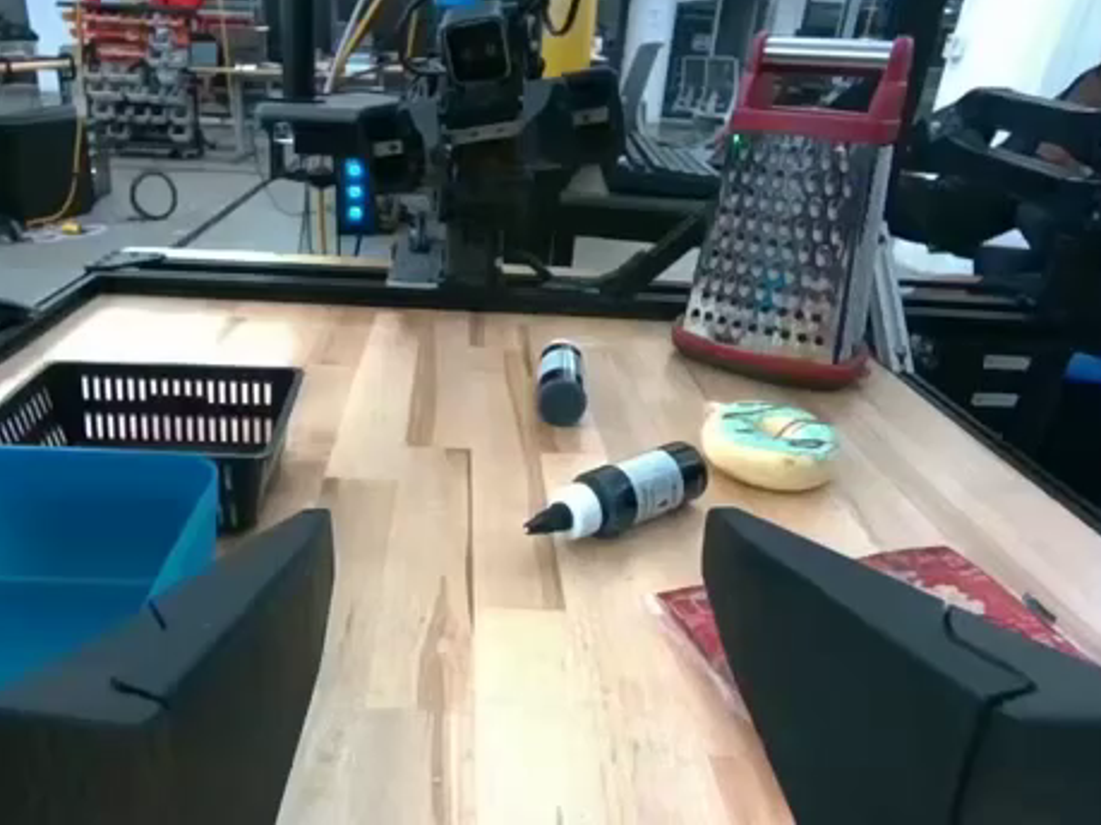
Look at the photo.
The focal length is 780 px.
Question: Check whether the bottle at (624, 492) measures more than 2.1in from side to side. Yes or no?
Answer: No.

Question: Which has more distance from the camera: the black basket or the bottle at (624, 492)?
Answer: The black basket.

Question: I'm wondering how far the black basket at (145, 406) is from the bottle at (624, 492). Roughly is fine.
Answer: 11in.

